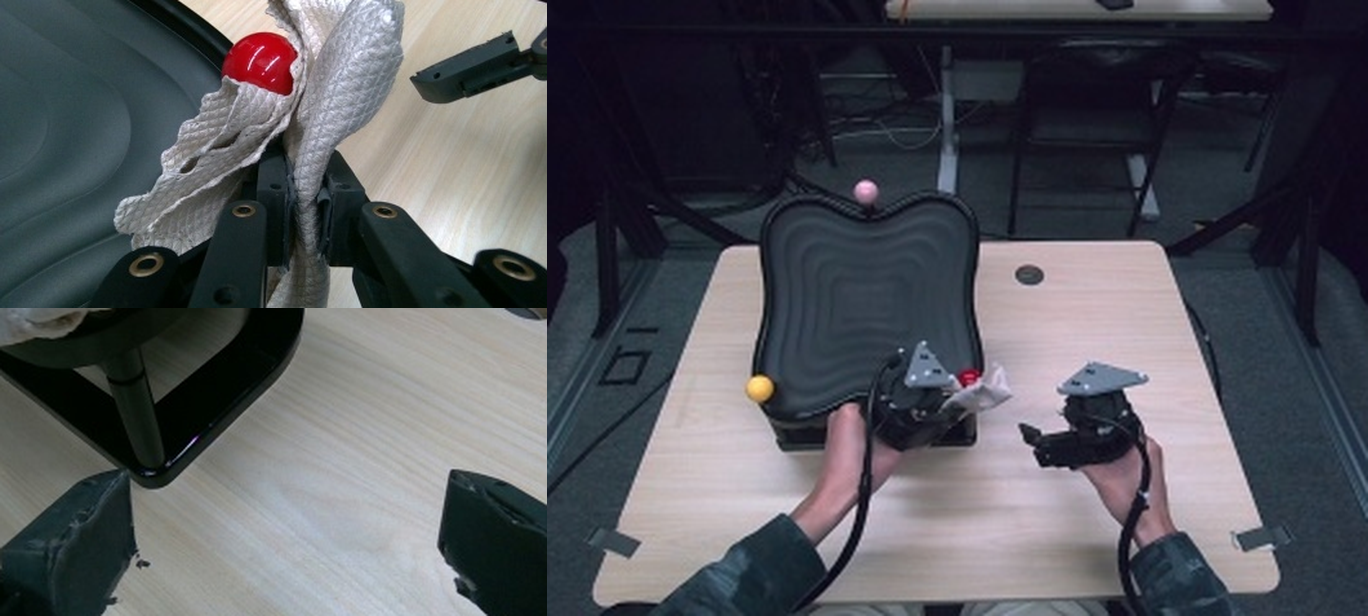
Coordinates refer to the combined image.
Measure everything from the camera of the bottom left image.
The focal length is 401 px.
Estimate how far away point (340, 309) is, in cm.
31.2
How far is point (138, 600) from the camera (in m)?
0.187
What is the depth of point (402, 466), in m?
0.235
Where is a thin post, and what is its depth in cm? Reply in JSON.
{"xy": [138, 420], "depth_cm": 18.4}
